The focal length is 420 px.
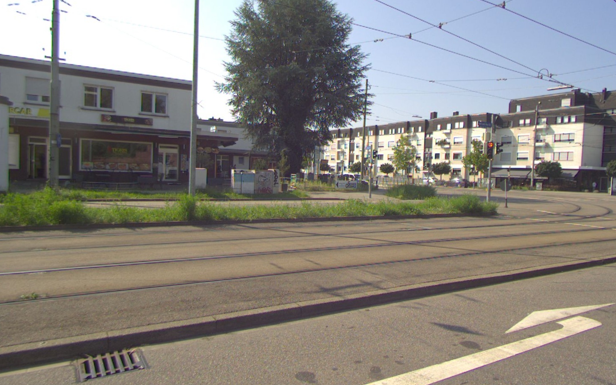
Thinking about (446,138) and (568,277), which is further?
(446,138)

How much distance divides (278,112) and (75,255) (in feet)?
113

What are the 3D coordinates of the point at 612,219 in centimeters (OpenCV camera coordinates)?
(1196, 99, 1674)

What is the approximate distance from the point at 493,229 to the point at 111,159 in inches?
949

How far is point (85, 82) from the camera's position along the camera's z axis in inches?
970

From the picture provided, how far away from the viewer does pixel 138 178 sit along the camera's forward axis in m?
23.7

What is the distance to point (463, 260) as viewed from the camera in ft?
24.9

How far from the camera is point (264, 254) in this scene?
290 inches

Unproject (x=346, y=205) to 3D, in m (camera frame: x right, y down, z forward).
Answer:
(1.30, 0.41, 14.16)

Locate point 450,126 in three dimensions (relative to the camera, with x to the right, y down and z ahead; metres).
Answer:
(26.70, -11.94, 79.23)

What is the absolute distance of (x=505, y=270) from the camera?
6.85 meters

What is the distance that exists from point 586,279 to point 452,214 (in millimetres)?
9449

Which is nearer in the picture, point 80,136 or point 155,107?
point 80,136

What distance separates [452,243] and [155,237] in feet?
21.0

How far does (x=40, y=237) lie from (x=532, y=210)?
1949cm

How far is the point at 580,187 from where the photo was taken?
61728 mm

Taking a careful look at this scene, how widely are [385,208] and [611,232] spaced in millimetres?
6580

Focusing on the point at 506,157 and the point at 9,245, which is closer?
the point at 9,245

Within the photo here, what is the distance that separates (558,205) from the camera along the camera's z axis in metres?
24.2

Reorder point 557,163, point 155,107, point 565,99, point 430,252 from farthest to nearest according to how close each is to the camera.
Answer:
point 565,99, point 557,163, point 155,107, point 430,252

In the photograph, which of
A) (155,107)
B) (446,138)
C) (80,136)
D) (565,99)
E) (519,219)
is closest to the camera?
(519,219)

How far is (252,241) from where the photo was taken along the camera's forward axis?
8.50 metres

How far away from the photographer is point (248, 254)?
7.36 metres
